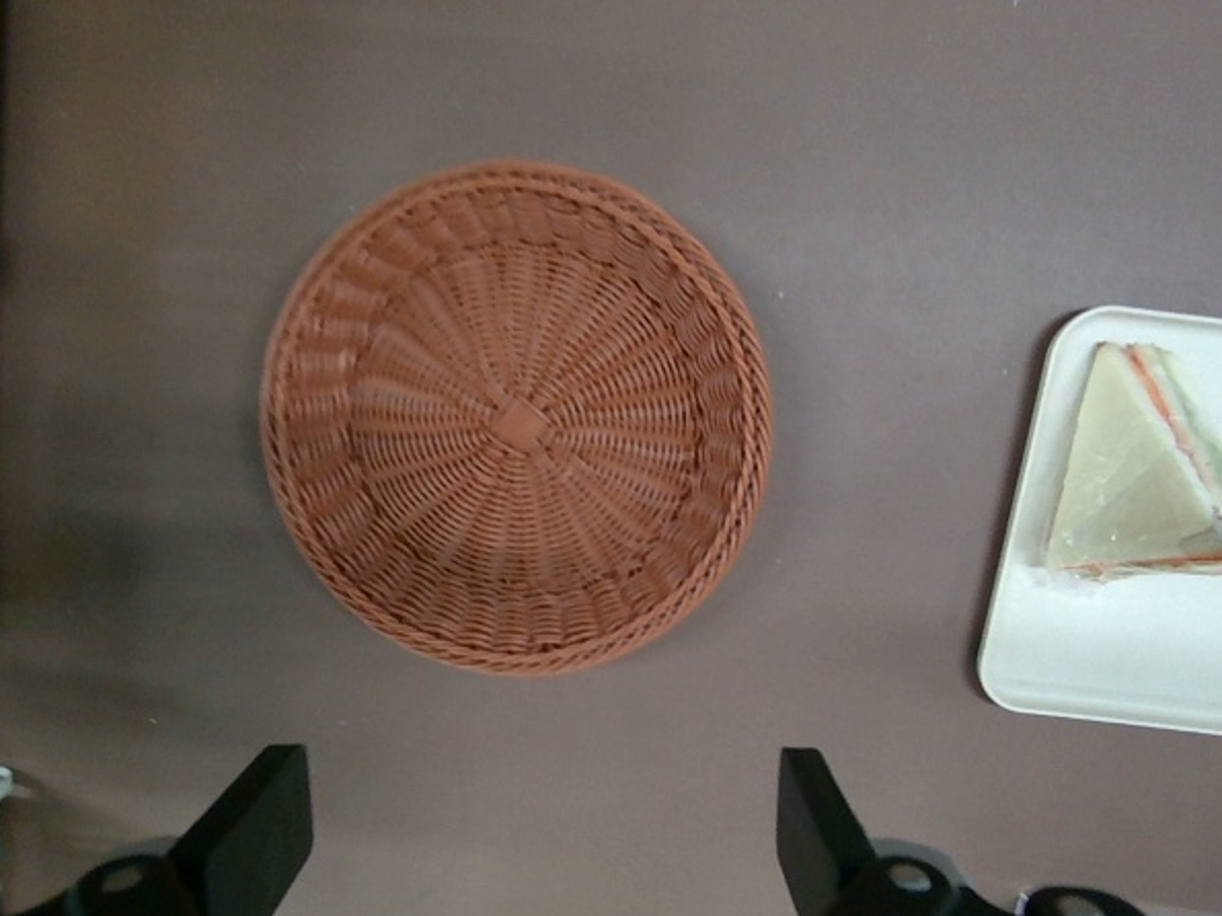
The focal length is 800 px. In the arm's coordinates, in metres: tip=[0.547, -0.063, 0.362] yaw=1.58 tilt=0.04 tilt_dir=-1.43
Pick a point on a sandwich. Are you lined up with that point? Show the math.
Sandwich: pixel (1153, 502)
Where the gripper would land: (606, 493)
Error right in the image ≈ 0.308 m
Error up in the image ≈ 0.000 m
Image right, in the arm's axes = (cos(yaw), sin(yaw)) = (cos(1.58), sin(1.58)) = (-0.009, 1.000)
Image up, in the arm's axes = (-sin(yaw), cos(yaw)) = (-1.000, -0.009)
Move = error right × image right + error up × image up = 0.308 × (-0.009, 1.000) + 0.000 × (-1.000, -0.009) = (-0.003, 0.308) m
New position = tip + move = (0.547, -0.063) + (-0.003, 0.308) = (0.544, 0.245) m
Distance to move = √((-0.003)² + 0.308²) = 0.308 m
Lined up (within 0.02 m)? 0.308 ≥ 0.02, so no
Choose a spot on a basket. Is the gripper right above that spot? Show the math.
Basket: pixel (518, 420)
Where the gripper would land: (606, 493)
Error right in the image ≈ -0.054 m
Error up in the image ≈ 0.047 m
Image right, in the arm's axes = (cos(yaw), sin(yaw)) = (cos(1.58), sin(1.58)) = (-0.009, 1.000)
Image up, in the arm's axes = (-sin(yaw), cos(yaw)) = (-1.000, -0.009)
Move = error right × image right + error up × image up = -0.054 × (-0.009, 1.000) + 0.047 × (-1.000, -0.009) = (-0.047, -0.054) m
New position = tip + move = (0.547, -0.063) + (-0.047, -0.054) = (0.500, -0.117) m
Distance to move = √((-0.047)² + (-0.054)²) = 0.072 m
Lined up (within 0.02 m)? 0.072 ≥ 0.02, so no
